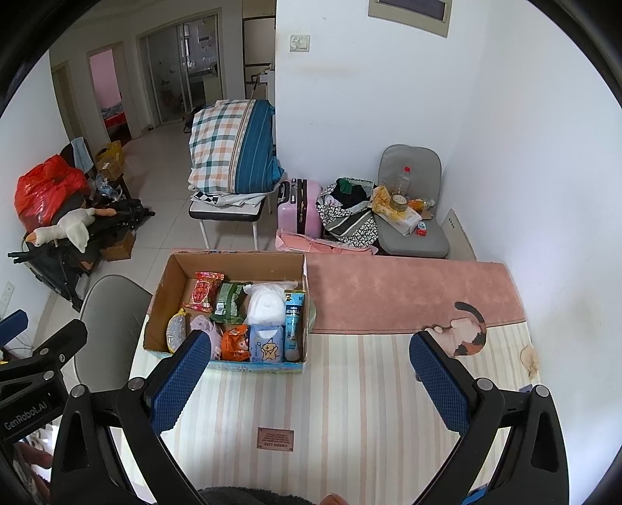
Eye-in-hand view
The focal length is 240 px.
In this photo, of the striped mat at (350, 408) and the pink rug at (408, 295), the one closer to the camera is the striped mat.
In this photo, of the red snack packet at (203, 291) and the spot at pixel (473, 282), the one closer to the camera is the red snack packet at (203, 291).
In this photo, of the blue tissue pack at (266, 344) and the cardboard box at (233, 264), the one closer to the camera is the blue tissue pack.
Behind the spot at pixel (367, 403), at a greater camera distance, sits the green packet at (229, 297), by 3.7 inches.
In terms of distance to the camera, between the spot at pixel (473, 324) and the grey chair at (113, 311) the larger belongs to the spot at pixel (473, 324).
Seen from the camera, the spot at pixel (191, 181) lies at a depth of 46.1 inches.
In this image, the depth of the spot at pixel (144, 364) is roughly 18.1 inches.
